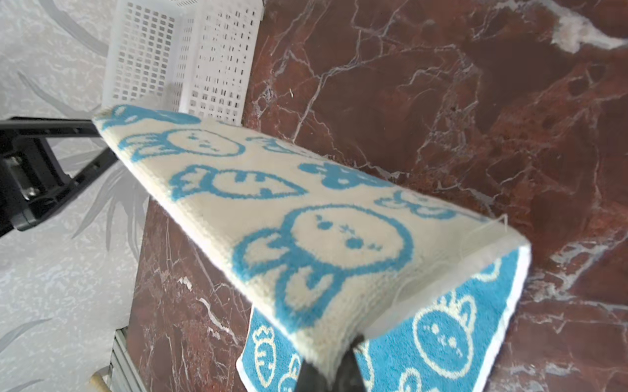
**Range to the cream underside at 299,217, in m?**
0.13

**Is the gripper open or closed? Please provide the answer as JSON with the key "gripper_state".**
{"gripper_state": "closed"}

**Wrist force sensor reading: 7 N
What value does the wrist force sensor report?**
7 N

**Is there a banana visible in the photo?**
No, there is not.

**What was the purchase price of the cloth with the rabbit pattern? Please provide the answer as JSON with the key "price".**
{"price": "cannot be determined from the photo"}

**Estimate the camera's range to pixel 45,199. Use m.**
0.23

